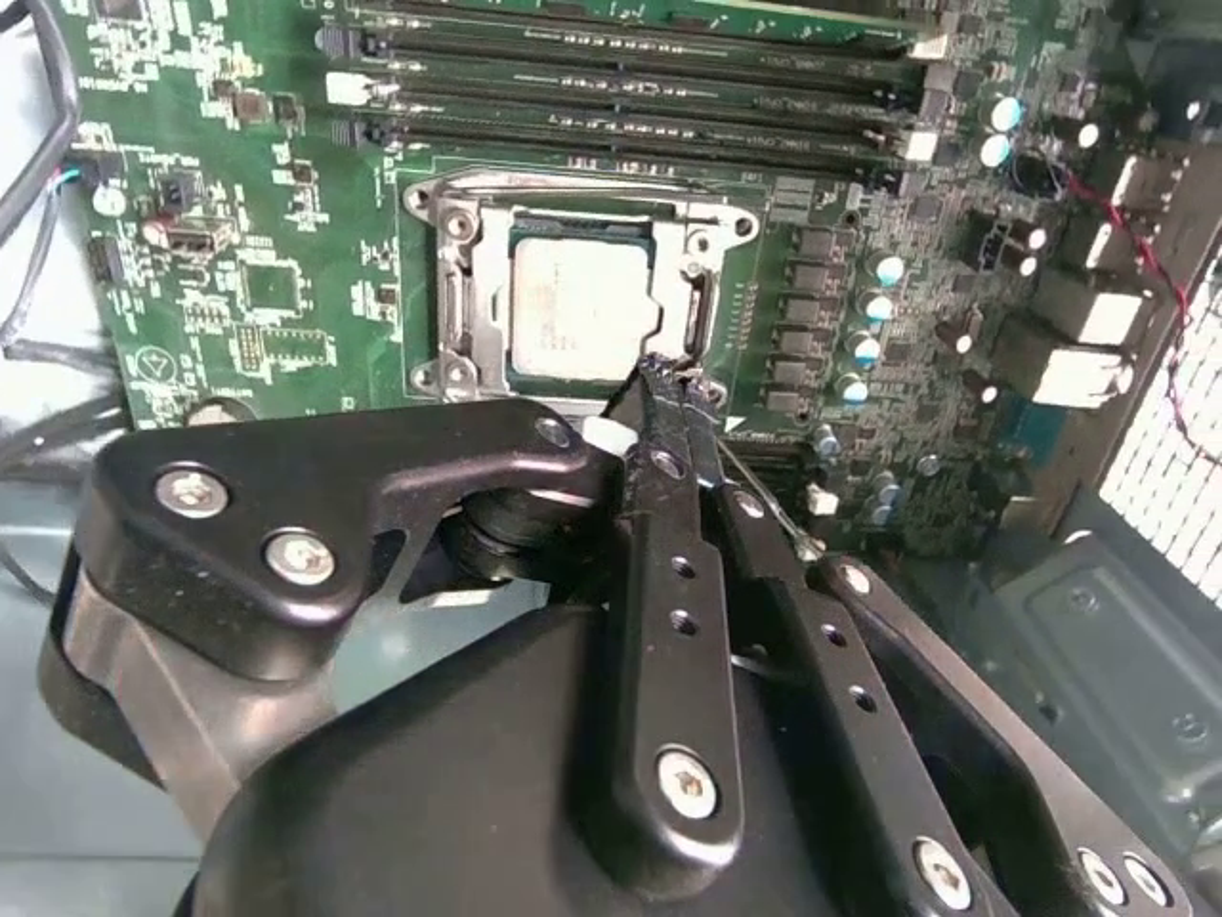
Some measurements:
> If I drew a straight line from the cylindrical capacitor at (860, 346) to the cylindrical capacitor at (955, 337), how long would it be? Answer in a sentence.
The distance from the cylindrical capacitor at (860, 346) to the cylindrical capacitor at (955, 337) is 2.9 cm.
